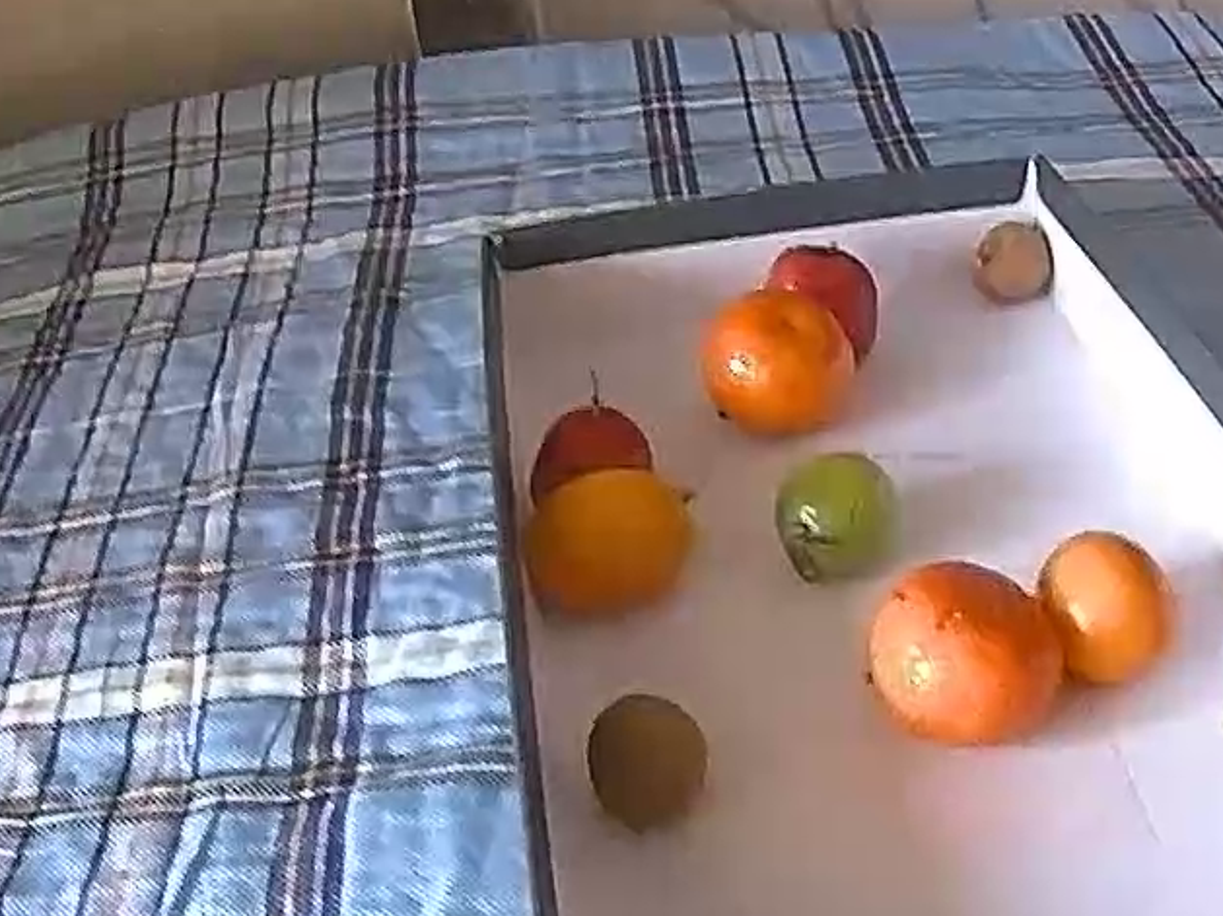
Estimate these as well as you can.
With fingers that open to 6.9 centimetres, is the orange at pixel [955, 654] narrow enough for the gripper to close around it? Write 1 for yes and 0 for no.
1
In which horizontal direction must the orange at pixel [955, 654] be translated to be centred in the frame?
left
